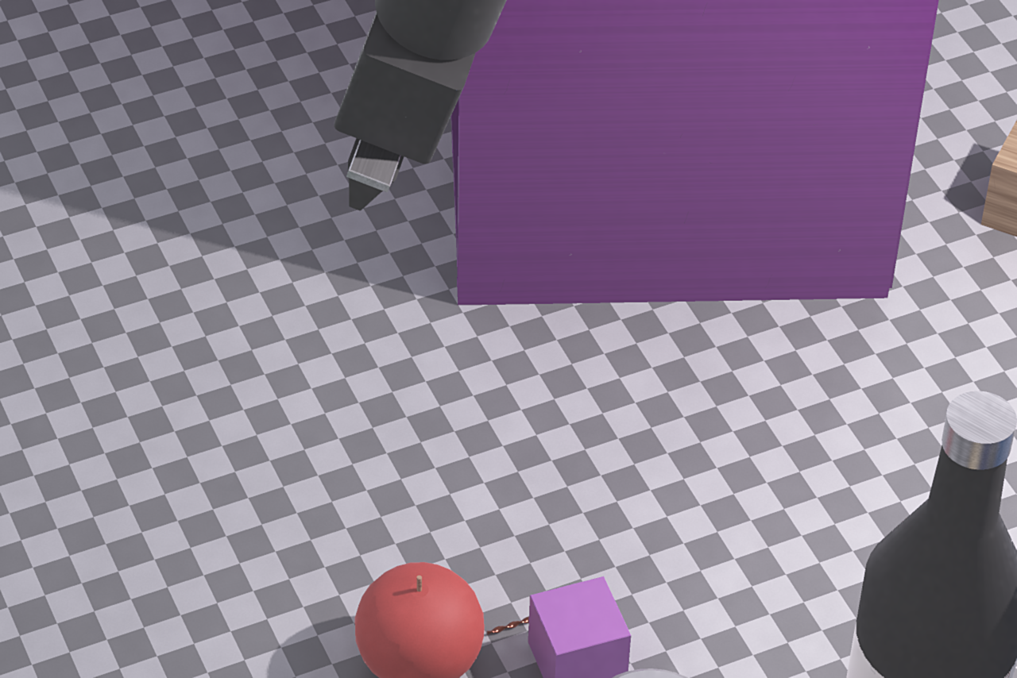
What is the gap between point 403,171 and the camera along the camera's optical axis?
181.0 cm

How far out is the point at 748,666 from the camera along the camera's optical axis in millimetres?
1562

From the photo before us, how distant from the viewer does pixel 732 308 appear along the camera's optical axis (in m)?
1.737

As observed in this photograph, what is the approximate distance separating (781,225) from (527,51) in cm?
19.9

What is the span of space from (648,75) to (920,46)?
0.479 ft

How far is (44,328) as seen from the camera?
1.716m

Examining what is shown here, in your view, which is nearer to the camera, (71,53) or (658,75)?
(658,75)

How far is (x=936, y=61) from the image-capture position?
188.7cm

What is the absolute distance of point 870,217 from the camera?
1.696 meters

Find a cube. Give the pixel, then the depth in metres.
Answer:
(578,632), 1.524 metres

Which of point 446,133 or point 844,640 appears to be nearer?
point 844,640

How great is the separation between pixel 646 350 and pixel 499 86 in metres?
0.194

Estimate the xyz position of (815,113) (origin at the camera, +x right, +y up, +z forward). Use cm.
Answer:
(16.8, 12.3, 163.5)

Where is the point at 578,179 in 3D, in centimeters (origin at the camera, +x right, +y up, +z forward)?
(3.9, 8.8, 166.5)

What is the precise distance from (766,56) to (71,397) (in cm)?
43.2

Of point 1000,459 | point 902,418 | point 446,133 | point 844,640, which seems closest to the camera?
point 1000,459

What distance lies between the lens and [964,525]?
130.9 centimetres

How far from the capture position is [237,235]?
1.770 meters
